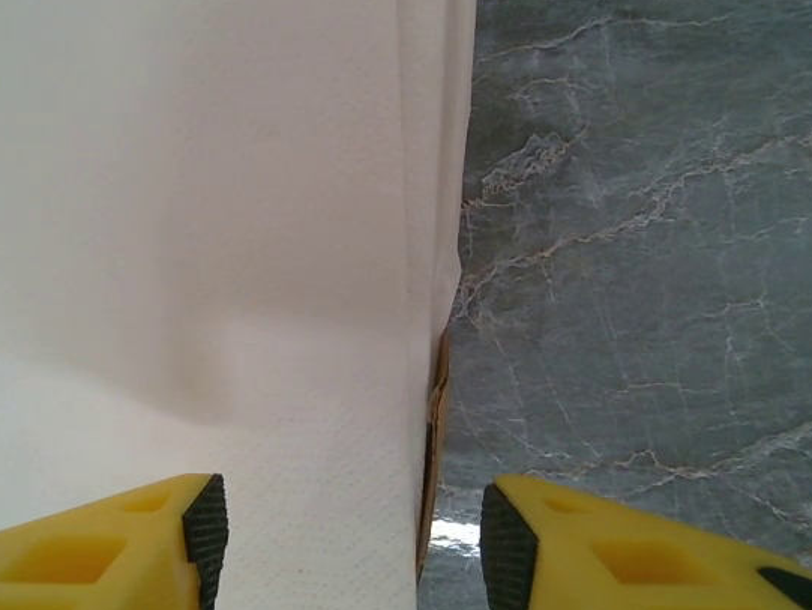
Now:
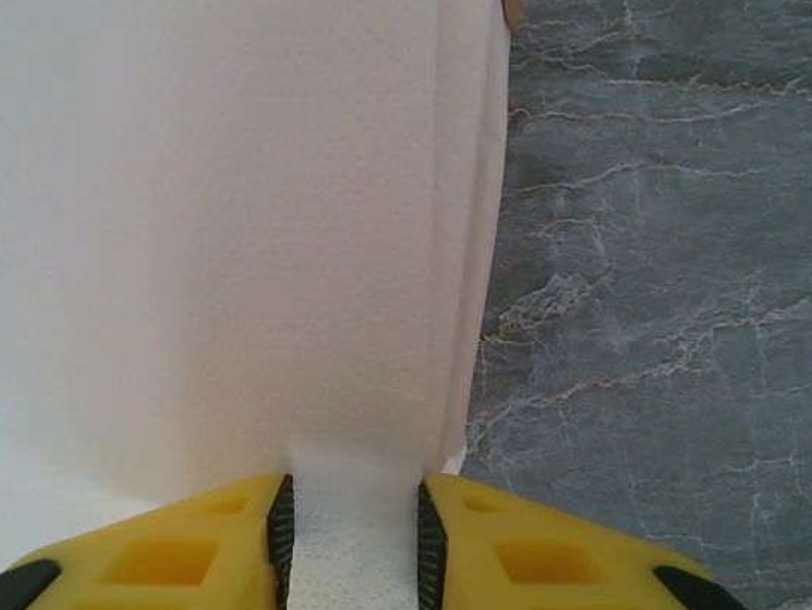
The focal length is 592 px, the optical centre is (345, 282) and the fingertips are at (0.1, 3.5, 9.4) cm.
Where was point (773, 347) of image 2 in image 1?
[741, 192]
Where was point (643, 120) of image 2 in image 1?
out of view
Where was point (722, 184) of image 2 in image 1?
[687, 33]
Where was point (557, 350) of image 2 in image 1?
[538, 209]
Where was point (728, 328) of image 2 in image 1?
[698, 176]
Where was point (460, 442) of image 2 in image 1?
[449, 309]
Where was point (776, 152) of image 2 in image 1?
out of view
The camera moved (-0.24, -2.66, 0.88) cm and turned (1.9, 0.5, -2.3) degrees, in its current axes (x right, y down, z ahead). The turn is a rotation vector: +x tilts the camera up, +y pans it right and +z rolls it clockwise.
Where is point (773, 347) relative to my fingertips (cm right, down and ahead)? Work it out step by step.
Same point in image 1: (741, 192)
Lens distortion: small
With the camera's turn undone = (741, 192) rotated by (-1.9, -0.5, 2.3) degrees = (735, 228)
Shift in y = 228 - 347 = -119 px
Pixels from centre = 228 - 282 = -54 px
Depth = (focal length * move down - pixels from centre * move ahead) / shift = (592 * (-2.66) - (-54) * 0.88) / (-119) = (-1574.72 - (-47.52)) / (-119) = -1527.2 / (-119) = 12.8 cm
Right of the camera = (x - centre x) * depth / focal length = (773 - 345) * 12.8 / 592 = 9.3 cm
Down from the camera = (y - centre y) * depth / focal length = (347 - 282) * 12.8 / 592 = 1.4 cm
Offset = (right, down, depth) - fingertips = (9.3, 1.4, 12.8) - (0.1, 3.5, 9.4) = (9.2, -2.1, 3.4) cm
Would closing now pinch that exact spot? no
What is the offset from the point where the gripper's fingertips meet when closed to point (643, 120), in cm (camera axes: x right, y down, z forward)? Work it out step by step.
Same point in image 1: out of view, so can't triangulate
Estimated depth ~ 12.2 cm
Right of the camera = (x - centre x) * depth / focal length = (643 - 345) * 12.2 / 592 = 6.1 cm
Down from the camera = (y - centre y) * depth / focal length = (120 - 282) * 12.2 / 592 = -3.3 cm
Offset = (right, down, depth) - fingertips = (6.1, -3.3, 12.2) - (0.1, 3.5, 9.4) = (6.0, -6.8, 2.8) cm
Would closing now pinch that exact spot? no
